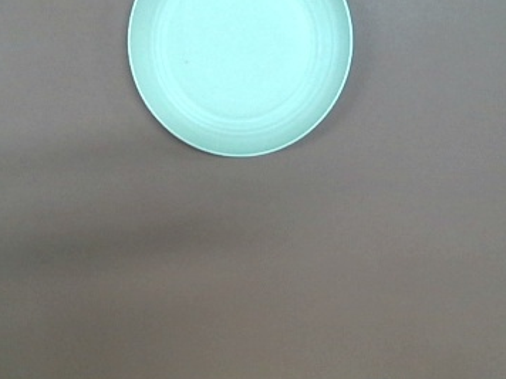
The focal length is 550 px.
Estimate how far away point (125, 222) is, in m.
0.620
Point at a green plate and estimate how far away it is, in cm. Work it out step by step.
Position in the image: (239, 41)
Opposite edges: (128, 41), (353, 41)
Apparent span = 353 - 128 = 225 px
Physical span ≈ 22.5 cm
Distance from the camera = focal length · physical span / apparent span = 550 · 22.5 / 225 = 55.0 cm
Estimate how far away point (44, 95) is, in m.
0.589
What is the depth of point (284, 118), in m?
0.573
